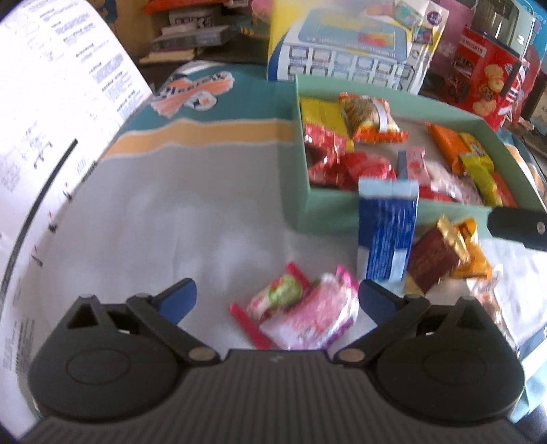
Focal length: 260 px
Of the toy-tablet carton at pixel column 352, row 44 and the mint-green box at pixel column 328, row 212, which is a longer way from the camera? the toy-tablet carton
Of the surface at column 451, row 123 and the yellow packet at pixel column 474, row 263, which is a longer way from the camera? the surface at column 451, row 123
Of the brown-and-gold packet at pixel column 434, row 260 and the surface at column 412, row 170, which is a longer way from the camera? the surface at column 412, row 170
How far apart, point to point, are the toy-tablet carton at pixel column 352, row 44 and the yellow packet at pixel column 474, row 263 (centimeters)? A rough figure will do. 39 centimeters
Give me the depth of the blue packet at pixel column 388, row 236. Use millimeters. 188 millimeters
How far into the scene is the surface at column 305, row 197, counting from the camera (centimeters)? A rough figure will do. 20 centimeters
